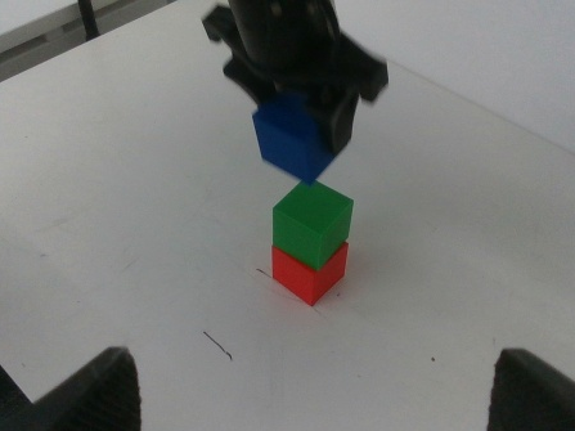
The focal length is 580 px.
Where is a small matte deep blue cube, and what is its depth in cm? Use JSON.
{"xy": [291, 146], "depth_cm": 40.0}
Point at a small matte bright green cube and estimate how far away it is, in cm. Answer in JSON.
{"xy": [314, 211], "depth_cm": 48.3}
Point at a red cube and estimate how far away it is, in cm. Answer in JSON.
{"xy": [308, 282], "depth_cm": 52.5}
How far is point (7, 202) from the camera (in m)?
0.622
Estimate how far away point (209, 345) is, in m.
0.514
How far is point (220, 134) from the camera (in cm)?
70.0
